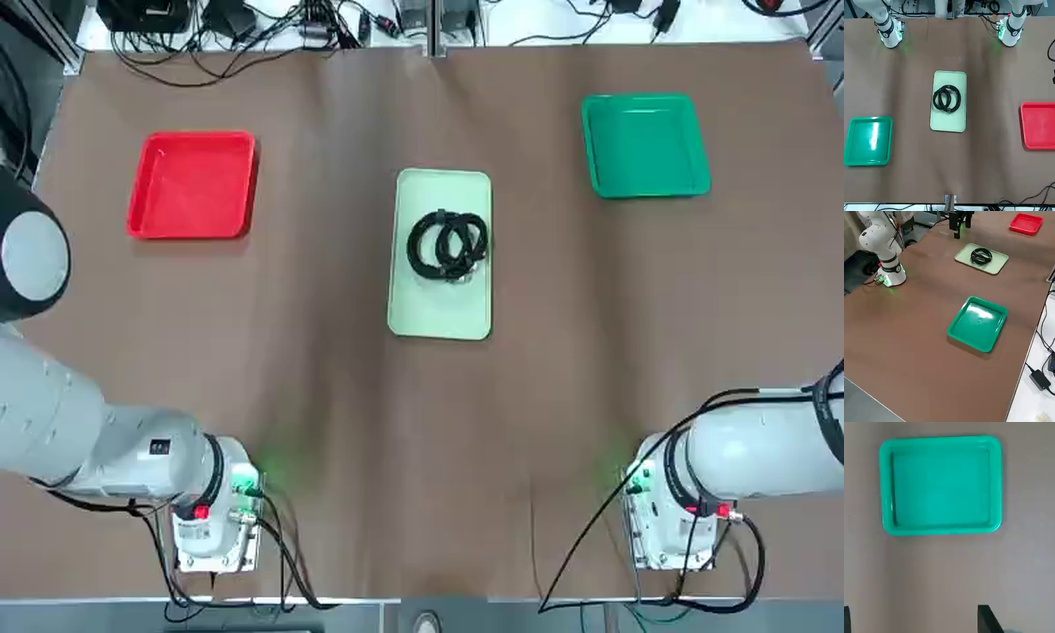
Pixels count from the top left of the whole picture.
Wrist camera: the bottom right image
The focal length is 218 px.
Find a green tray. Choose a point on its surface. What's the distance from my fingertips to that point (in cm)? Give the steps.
Where the fingertips would meet: at (915, 606), depth ≈ 15.6 cm
Green tray: at (942, 484), depth ≈ 62.2 cm
Ahead = object depth − fingertip depth = 62.2 − 15.6 = 46.6 cm
Right of the fingertips ≈ 4.9 cm
Down from the fingertips ≈ -18.7 cm
Distance = √(ahead² + right² + down²) = √(46.6² + 4.9² + (-18.7)²) = 50.5 cm
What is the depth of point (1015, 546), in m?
0.63
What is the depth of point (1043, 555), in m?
0.63
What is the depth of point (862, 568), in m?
0.65
